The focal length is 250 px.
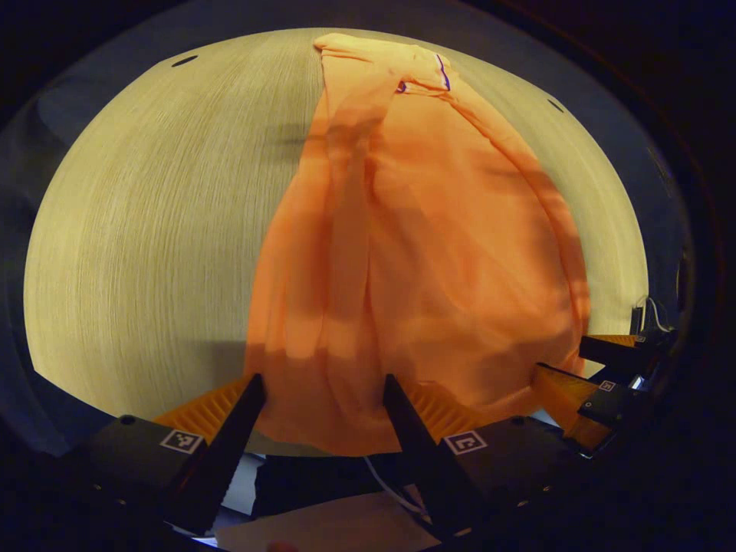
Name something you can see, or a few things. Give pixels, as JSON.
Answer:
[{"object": "orange shirt", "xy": [430, 269]}, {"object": "white cable", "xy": [380, 481]}, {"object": "light wooden table", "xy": [155, 230]}]

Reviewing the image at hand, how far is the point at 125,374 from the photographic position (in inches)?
3.84

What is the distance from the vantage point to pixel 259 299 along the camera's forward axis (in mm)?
128

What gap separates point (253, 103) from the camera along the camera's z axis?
0.509ft

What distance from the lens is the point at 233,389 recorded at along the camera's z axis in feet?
0.30

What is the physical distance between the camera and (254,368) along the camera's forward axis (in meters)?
0.12

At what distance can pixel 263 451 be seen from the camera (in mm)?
111

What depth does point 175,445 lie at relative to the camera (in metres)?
0.04

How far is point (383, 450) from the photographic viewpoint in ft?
0.38
